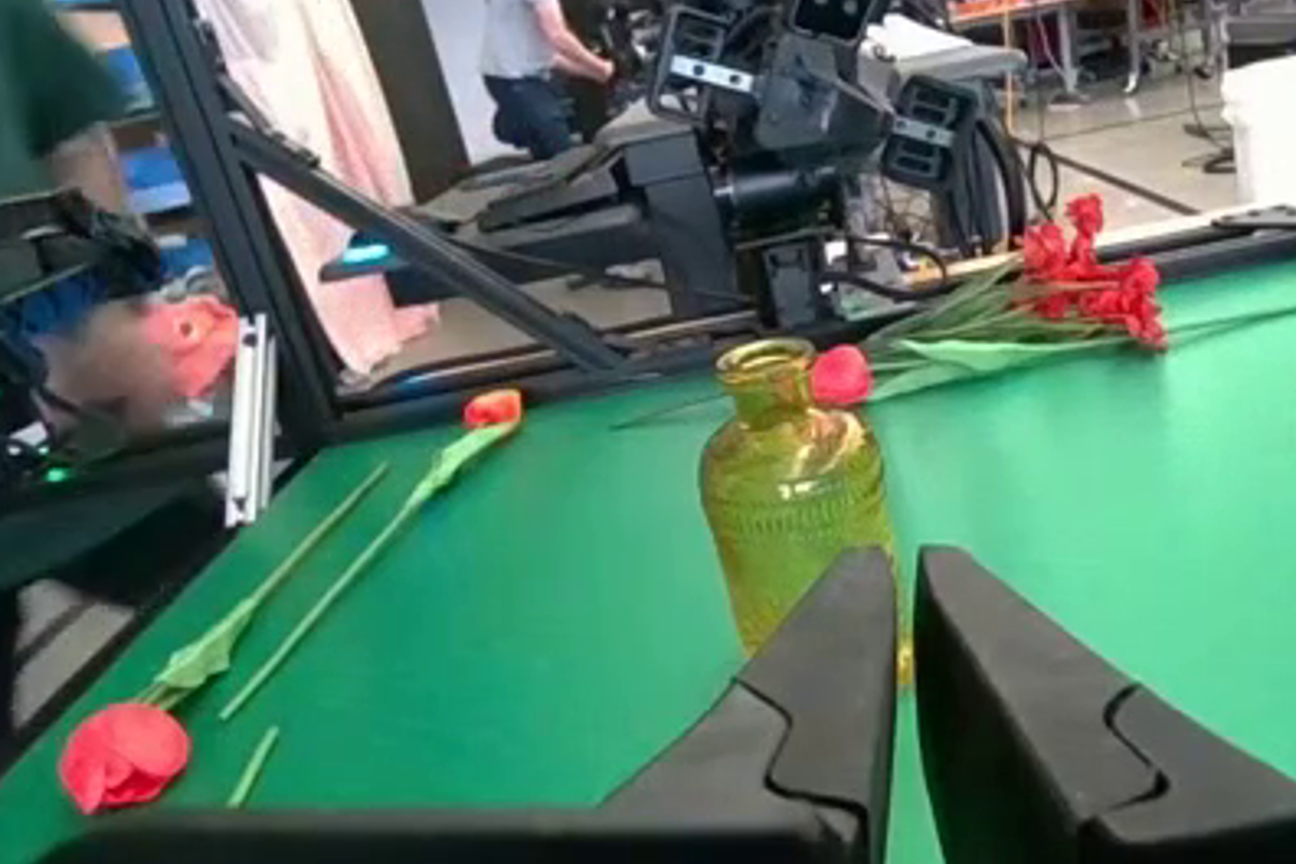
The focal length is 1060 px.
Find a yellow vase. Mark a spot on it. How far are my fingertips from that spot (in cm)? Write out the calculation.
Where the fingertips would meet: at (906, 599), depth ~ 10.9 cm
Yellow vase: at (793, 459), depth ~ 35.1 cm
Forward = object depth - fingertip depth = 35.1 - 10.9 = 24.2 cm
Right of the fingertips ~ -1.4 cm
Down from the fingertips ~ -0.5 cm
Distance = sqrt(forward**2 + right**2 + down**2) = sqrt(24.2**2 + (-1.4)**2 + (-0.5)**2) = 24.2 cm
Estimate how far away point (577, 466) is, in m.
0.646
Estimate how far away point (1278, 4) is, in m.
5.118
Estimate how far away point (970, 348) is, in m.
0.656
